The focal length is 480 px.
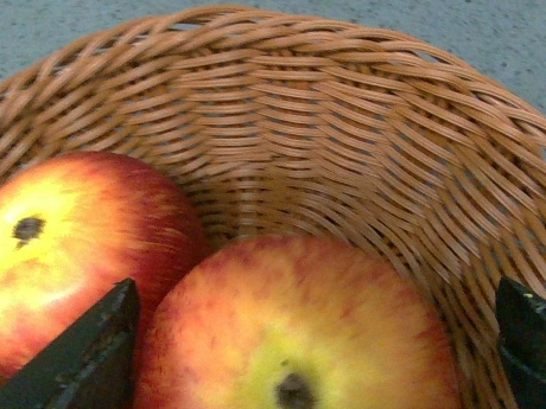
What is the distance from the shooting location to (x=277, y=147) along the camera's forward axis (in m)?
0.188

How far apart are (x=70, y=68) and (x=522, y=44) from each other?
0.688 feet

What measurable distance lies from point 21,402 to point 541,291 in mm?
142

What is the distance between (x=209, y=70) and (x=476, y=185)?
10.1cm

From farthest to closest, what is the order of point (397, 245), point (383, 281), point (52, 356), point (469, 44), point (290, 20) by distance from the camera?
1. point (469, 44)
2. point (397, 245)
3. point (290, 20)
4. point (383, 281)
5. point (52, 356)

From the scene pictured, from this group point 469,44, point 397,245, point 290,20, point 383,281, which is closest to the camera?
point 383,281

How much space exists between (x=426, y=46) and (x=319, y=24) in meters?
0.037

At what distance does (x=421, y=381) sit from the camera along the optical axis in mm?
90

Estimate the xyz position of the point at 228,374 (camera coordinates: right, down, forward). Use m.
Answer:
(-0.008, 0.031, 0.087)

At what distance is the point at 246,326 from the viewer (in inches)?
3.54

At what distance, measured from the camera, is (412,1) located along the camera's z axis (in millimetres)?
242

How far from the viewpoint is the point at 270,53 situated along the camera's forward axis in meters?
0.167

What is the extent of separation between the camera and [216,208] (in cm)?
18.9

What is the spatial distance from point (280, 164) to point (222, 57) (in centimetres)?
4.8

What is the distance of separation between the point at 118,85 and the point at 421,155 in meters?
0.109

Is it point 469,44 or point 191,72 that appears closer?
point 191,72

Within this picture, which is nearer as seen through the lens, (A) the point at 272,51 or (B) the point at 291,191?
(A) the point at 272,51

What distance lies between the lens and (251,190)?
0.191 metres

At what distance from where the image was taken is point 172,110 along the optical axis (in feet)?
0.566

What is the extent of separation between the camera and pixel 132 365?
9.5 centimetres

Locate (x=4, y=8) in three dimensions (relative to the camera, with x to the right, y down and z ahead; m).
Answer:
(-0.148, -0.108, 0.252)

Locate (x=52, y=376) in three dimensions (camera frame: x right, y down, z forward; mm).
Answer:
(-33, 26, 71)

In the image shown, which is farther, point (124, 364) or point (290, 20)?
point (290, 20)
